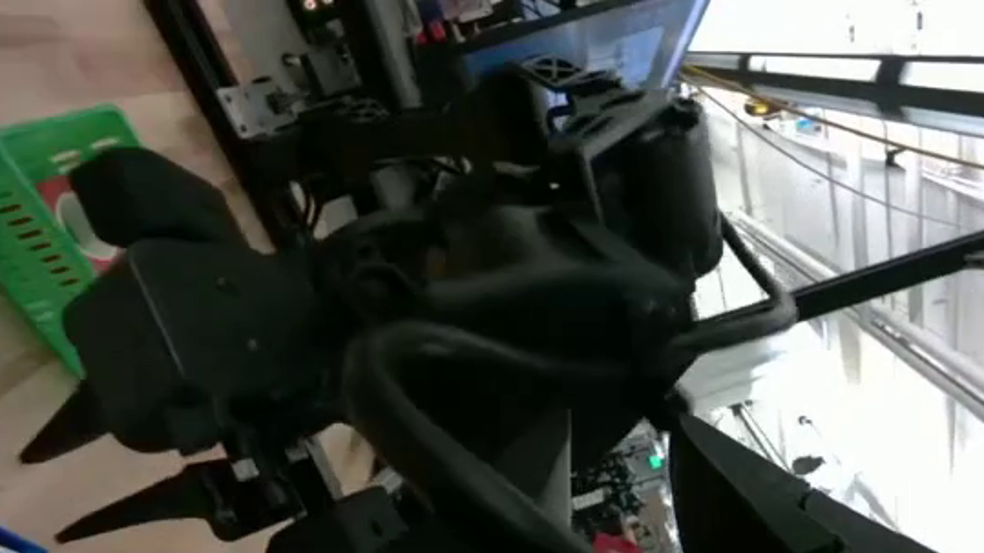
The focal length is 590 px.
how far forward must the claw go to be level with the green basket at (33, 261)
Use mm.
=> 233
How far to the side of the end effector does the green basket at (33, 261) lie, in mm?
=> 319 to the left
